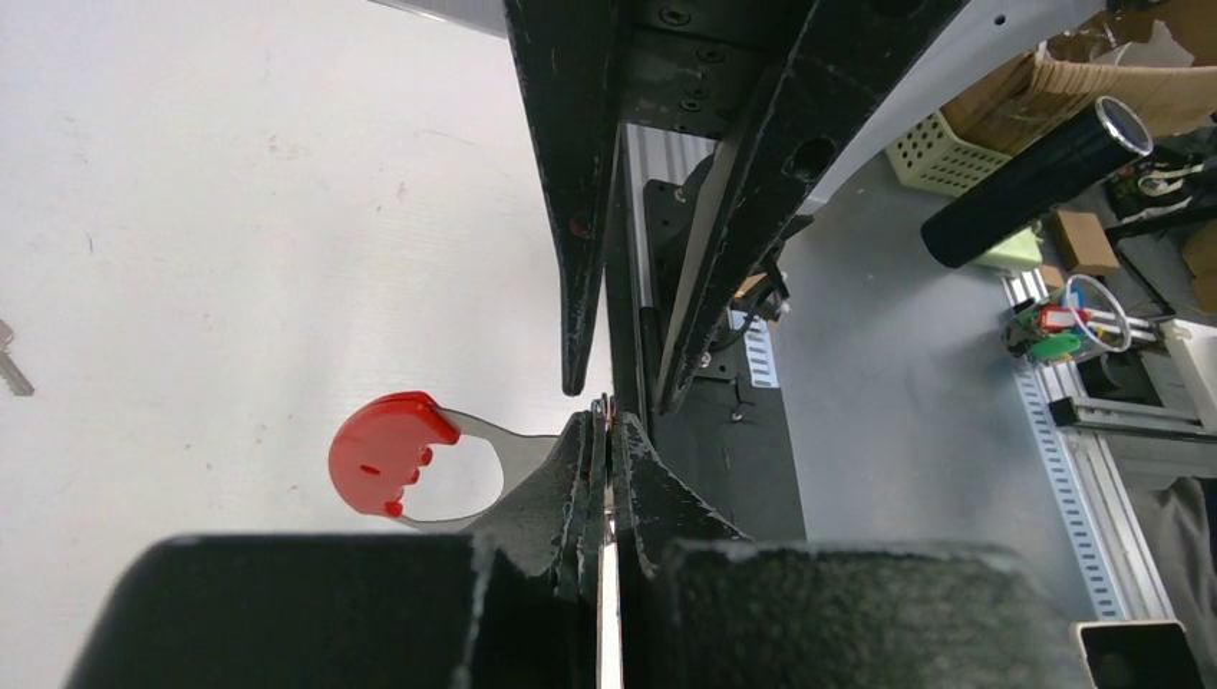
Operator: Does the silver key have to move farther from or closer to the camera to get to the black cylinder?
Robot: farther
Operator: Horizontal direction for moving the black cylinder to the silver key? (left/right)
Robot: left
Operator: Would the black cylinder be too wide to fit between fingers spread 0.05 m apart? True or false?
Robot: true
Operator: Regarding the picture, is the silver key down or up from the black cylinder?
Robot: down
